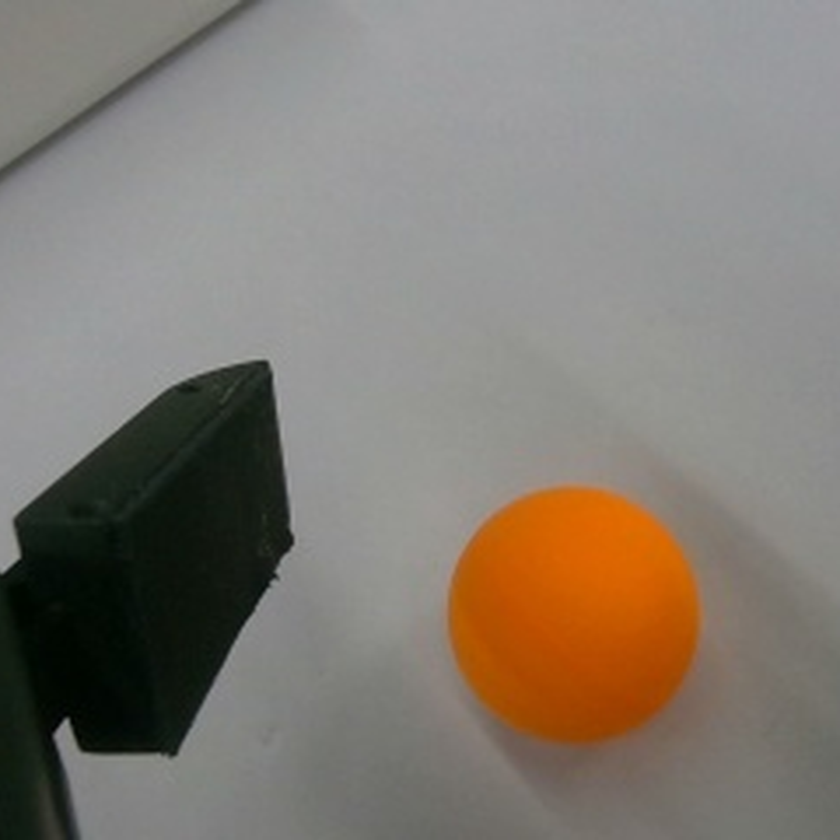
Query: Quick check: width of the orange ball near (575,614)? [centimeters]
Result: 3.9 centimeters
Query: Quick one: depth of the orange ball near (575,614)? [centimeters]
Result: 11.3 centimeters
